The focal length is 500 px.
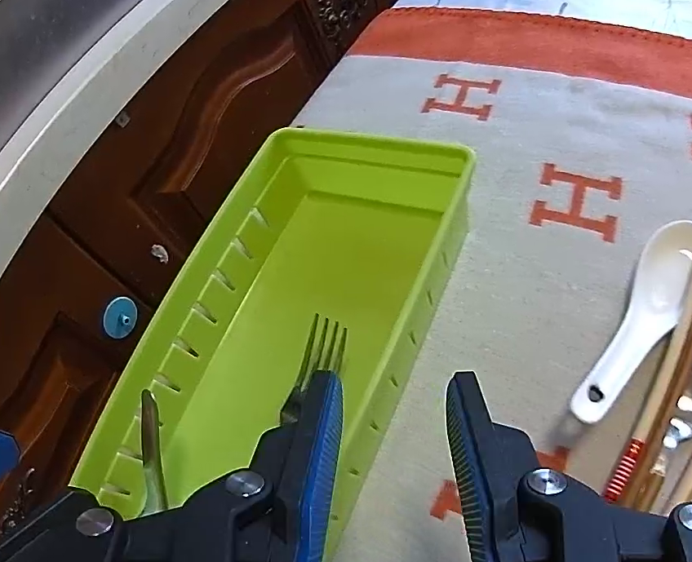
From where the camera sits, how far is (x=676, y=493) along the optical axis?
153 mm

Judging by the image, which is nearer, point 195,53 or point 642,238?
point 642,238

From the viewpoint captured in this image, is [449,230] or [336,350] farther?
[336,350]

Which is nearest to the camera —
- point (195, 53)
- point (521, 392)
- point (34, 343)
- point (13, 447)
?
point (13, 447)

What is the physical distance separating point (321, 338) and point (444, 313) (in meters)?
0.062

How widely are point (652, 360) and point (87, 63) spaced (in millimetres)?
421

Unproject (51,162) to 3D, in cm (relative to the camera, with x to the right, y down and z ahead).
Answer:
(-20.5, -7.9, 29.7)

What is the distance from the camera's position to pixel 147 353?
22.6 cm

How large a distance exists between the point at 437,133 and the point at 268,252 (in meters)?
0.128

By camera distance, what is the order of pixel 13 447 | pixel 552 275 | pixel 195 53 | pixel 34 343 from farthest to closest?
1. pixel 195 53
2. pixel 34 343
3. pixel 552 275
4. pixel 13 447

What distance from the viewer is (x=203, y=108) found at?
17.25 inches

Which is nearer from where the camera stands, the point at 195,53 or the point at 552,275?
the point at 552,275

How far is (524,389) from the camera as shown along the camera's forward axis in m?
0.204

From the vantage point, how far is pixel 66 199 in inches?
13.15

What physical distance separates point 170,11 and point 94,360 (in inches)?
11.76

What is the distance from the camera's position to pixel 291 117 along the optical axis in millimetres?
551

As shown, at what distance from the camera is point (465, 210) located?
0.234 meters

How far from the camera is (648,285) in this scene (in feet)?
0.673

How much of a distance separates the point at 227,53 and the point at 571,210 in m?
0.356

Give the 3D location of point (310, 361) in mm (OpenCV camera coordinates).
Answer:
(-18, 40, 244)

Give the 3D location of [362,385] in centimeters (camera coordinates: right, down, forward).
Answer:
(0.7, 4.9, 22.9)

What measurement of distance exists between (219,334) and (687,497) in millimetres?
238

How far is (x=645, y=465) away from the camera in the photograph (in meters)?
0.159
